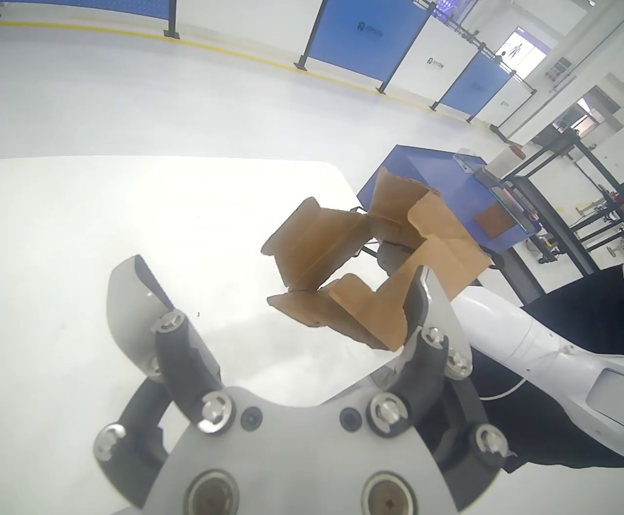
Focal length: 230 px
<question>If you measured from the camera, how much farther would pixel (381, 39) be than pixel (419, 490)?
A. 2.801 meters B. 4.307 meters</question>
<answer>A</answer>
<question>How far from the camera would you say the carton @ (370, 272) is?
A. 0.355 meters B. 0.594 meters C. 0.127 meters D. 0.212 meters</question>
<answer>B</answer>
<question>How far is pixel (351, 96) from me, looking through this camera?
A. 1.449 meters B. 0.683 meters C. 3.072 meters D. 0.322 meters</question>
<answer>C</answer>
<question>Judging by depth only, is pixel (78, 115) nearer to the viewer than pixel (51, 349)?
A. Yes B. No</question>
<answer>B</answer>
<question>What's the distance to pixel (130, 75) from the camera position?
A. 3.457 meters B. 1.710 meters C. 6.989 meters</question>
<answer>B</answer>
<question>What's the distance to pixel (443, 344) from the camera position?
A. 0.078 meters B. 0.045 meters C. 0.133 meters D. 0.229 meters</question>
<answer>A</answer>
